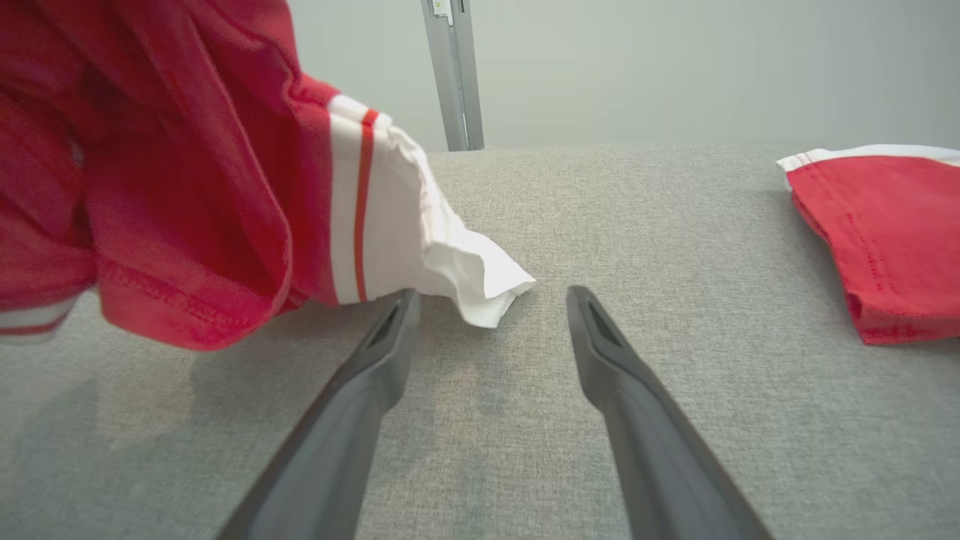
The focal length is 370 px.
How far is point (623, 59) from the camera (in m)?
0.543
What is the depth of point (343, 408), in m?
0.070
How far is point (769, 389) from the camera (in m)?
0.153
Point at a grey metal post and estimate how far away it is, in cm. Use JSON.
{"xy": [451, 75], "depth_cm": 60.6}
